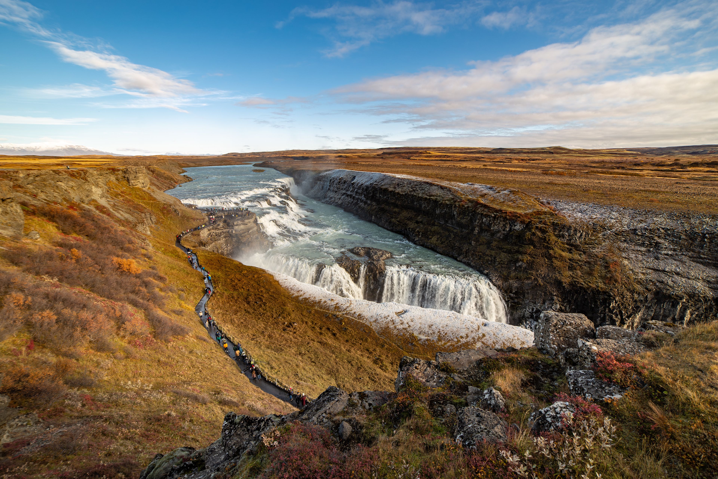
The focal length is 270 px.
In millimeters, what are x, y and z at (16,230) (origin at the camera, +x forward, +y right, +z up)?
(18953, -24390, 633)

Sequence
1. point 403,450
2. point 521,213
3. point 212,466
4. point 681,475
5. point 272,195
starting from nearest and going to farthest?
1. point 681,475
2. point 403,450
3. point 212,466
4. point 521,213
5. point 272,195

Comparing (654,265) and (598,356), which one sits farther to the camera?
(654,265)

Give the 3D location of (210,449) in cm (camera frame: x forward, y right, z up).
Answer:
(825, -460, -651)

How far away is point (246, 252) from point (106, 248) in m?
18.8

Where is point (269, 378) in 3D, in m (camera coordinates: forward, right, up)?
(19.45, -6.52, -10.16)

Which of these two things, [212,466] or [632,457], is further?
[212,466]

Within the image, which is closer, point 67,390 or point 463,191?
point 67,390

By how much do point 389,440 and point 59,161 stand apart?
11882 cm

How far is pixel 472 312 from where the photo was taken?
99.8 ft

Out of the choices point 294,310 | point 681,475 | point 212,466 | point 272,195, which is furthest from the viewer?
point 272,195

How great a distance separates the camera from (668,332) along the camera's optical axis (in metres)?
9.33

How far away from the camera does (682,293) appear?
26.0m

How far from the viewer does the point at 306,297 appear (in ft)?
102

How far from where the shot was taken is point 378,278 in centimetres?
3353

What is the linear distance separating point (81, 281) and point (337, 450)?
71.9 feet

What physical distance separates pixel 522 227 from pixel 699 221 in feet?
61.5

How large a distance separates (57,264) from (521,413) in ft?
88.3

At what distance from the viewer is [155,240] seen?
34812 millimetres

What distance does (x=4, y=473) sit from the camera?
732 cm

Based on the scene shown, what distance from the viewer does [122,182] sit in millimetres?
45031

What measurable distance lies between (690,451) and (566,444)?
197cm

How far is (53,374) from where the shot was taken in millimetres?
11180
